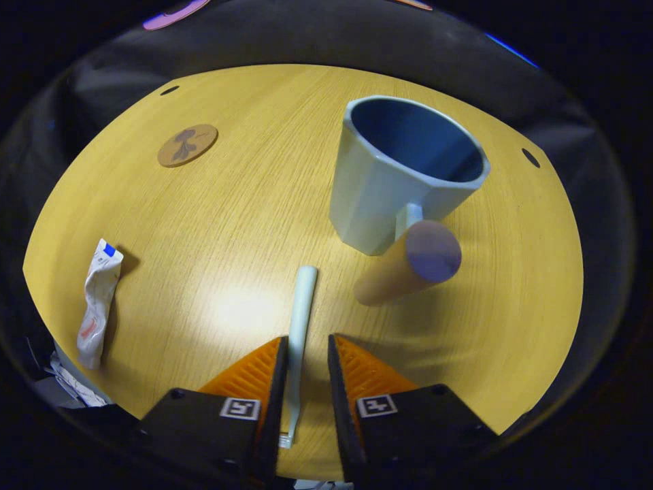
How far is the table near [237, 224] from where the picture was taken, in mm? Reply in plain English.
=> In camera coordinates, the table near [237, 224] has a depth of 171 millimetres.
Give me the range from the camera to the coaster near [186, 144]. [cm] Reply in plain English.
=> The z-distance from the camera to the coaster near [186, 144] is 20.4 centimetres.
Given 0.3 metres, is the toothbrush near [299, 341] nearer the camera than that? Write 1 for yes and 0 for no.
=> 1
